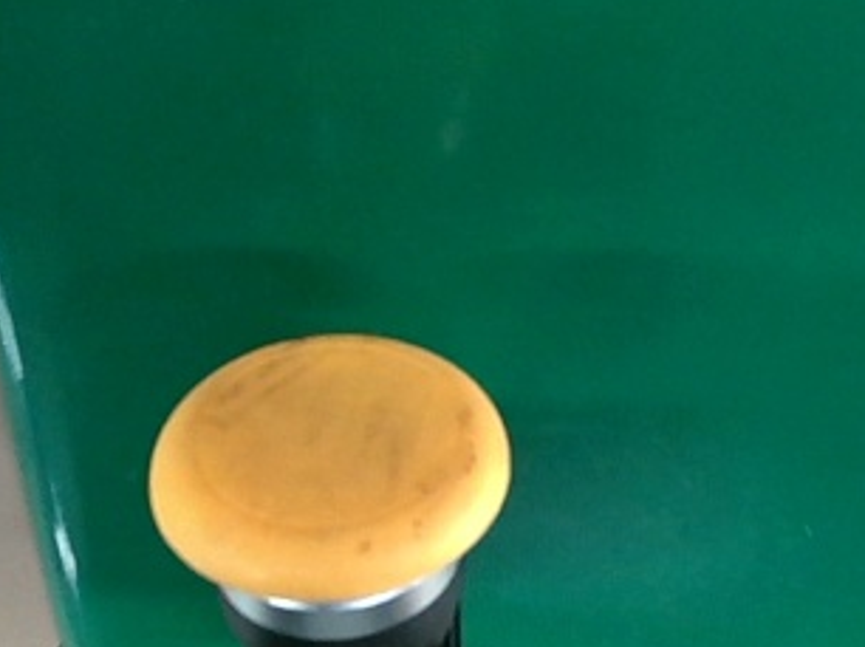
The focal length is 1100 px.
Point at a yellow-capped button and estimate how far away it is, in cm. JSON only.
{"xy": [329, 470], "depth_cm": 12.3}
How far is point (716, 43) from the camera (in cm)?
15.0
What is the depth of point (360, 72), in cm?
15.3
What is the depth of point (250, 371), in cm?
13.5
